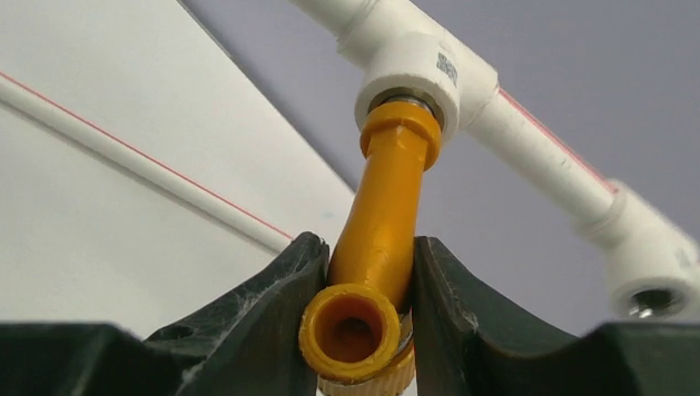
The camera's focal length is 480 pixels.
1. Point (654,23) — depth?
Roughly 0.463 m.
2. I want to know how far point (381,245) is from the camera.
Roughly 0.122 m.
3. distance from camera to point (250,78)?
Roughly 0.737 m.
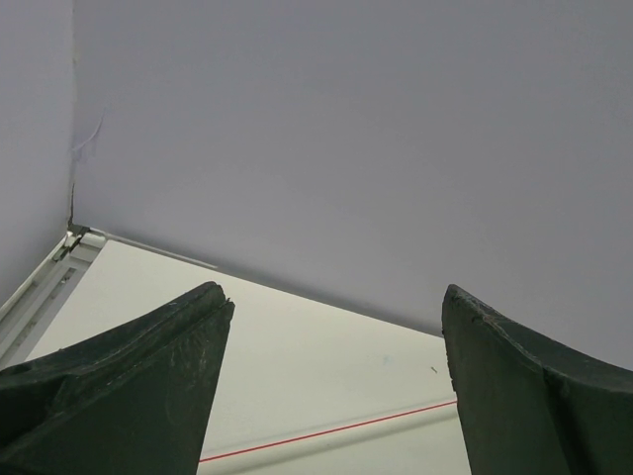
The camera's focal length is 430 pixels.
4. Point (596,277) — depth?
Roughly 0.599 m.
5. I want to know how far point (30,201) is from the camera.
Roughly 0.521 m.
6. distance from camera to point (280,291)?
Roughly 0.650 m.
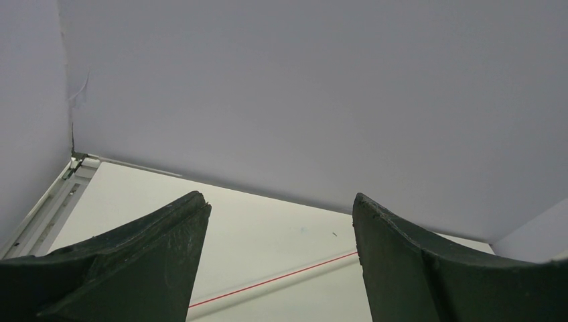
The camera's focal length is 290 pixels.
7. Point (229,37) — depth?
Roughly 0.443 m.
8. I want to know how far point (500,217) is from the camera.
Roughly 0.831 m.
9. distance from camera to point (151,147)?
Roughly 0.581 m.
